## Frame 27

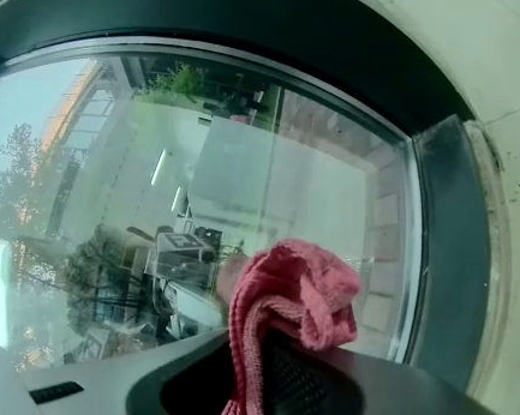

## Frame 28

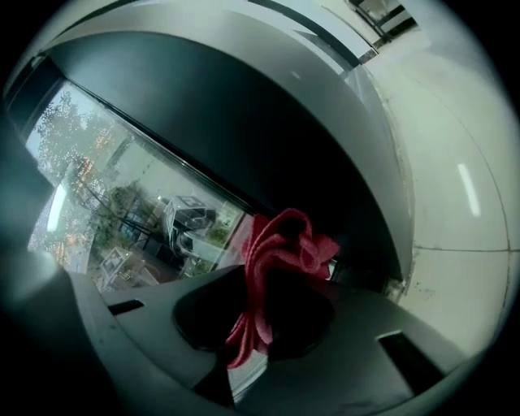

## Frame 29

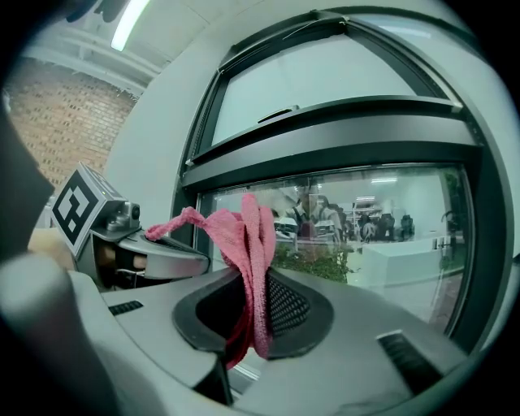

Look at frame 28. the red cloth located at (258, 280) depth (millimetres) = 91
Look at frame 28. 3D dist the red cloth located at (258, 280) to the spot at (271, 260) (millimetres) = 20
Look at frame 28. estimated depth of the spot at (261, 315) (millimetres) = 82
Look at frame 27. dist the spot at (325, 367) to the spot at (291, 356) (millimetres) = 18
